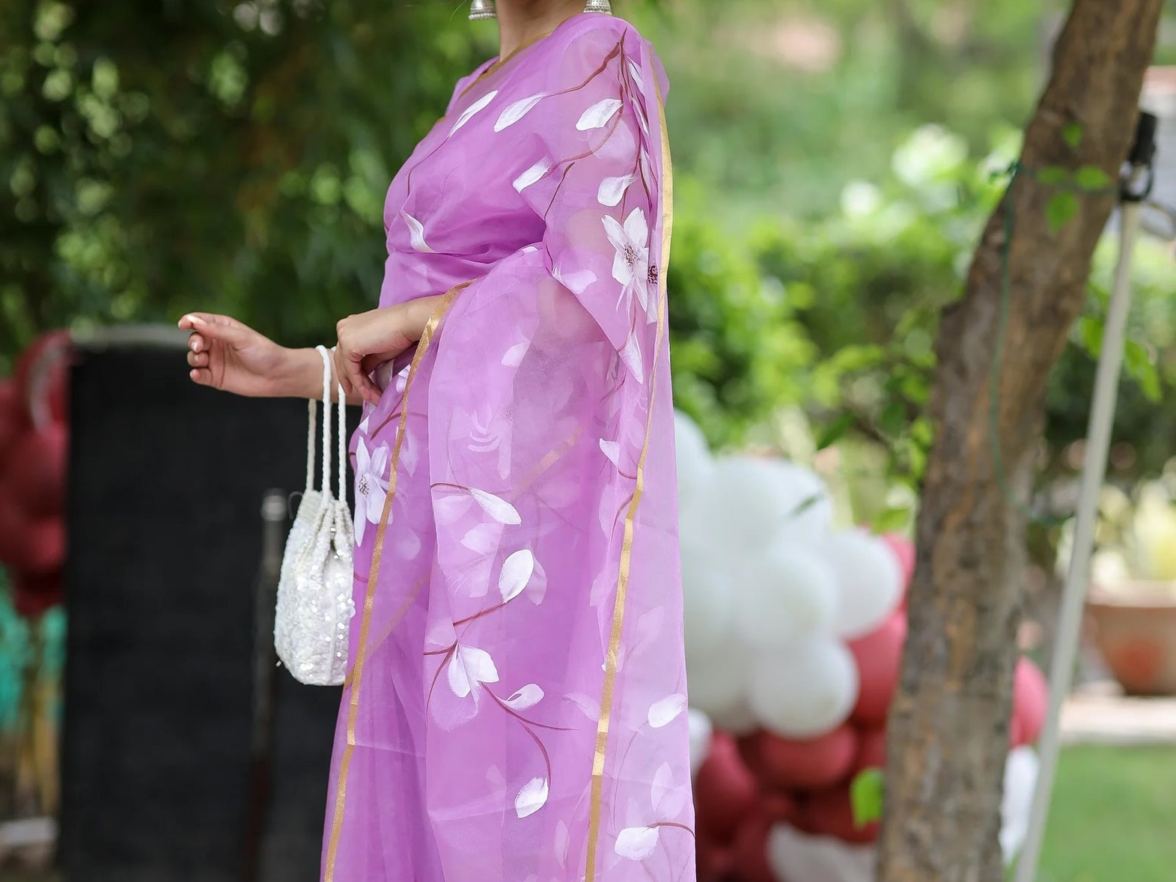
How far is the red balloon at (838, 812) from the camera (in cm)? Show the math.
Edge pixels: (796, 816), (879, 816)
True span ≈ 18.4 cm
Span in pixels = 879 - 796 = 83 px
Focal length ≈ 4400 px
Distance = focal length × true span / span in pixels = 4400 × 18.4 / 83 = 975.4 cm
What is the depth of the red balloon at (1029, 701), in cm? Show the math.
Edge pixels: (1025, 656), (1018, 747)
True span ≈ 20.6 cm
Span in pixels = √((1025 - 1018)² + (747 - 656)²) = 91 px
Distance = focal length × true span / span in pixels = 4400 × 20.6 / 91 = 996.0 cm
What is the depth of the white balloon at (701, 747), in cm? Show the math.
Edge pixels: (690, 707), (694, 778)
True span ≈ 15.5 cm
Span in pixels = √((694 - 690)² + (778 - 707)²) = 71 px
Distance = focal length × true span / span in pixels = 4400 × 15.5 / 71 = 960.6 cm
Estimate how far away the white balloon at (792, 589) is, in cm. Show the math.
Edge pixels: (786, 544), (786, 645)
True span ≈ 21.4 cm
Span in pixels = 645 - 544 = 101 px
Distance = focal length × true span / span in pixels = 4400 × 21.4 / 101 = 932.3 cm
